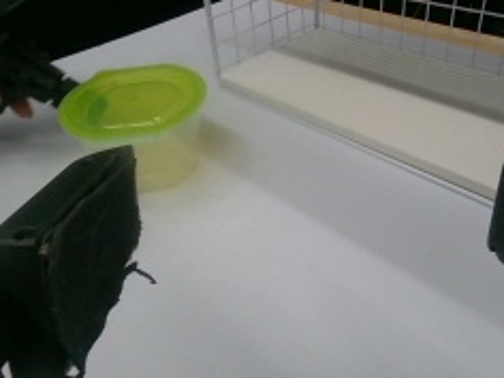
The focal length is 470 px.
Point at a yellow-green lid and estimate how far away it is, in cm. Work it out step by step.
Position in the image: (131, 103)
Edge pixels: (57, 112), (204, 97)
Apparent size = √((204 − 57)² + (112 − 97)²) = 148 px
Physical size ≈ 10.4 cm
Distance = focal length × physical size ÷ apparent size = 470 × 10.4 ÷ 148 = 33.0 cm
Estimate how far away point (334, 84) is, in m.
0.430
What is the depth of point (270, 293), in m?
0.261
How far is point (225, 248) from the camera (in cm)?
29.2
